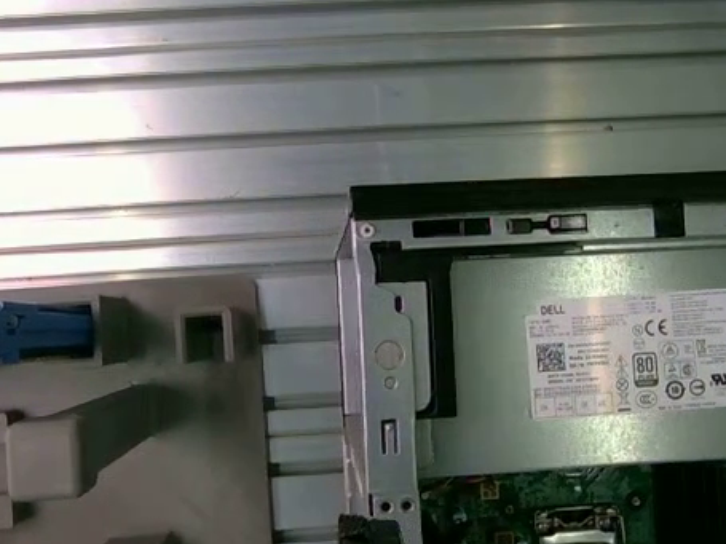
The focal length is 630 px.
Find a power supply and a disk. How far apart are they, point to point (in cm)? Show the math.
Power supply: pixel (603, 369), depth ≈ 22.3 cm
Disk: pixel (15, 334), depth ≈ 25.1 cm
Difference in the image plane ≈ 22.4 cm
Depth difference = 25.1 − 22.3 = 2.8 cm
Straight-line distance = √(difference in the image plane² + depth difference²) = √(22.4² + 2.8²) = 22.6 cm
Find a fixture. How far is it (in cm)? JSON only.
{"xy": [142, 465], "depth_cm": 36.9}
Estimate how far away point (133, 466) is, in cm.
36.8
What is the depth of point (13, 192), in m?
0.378
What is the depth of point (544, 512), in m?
0.357
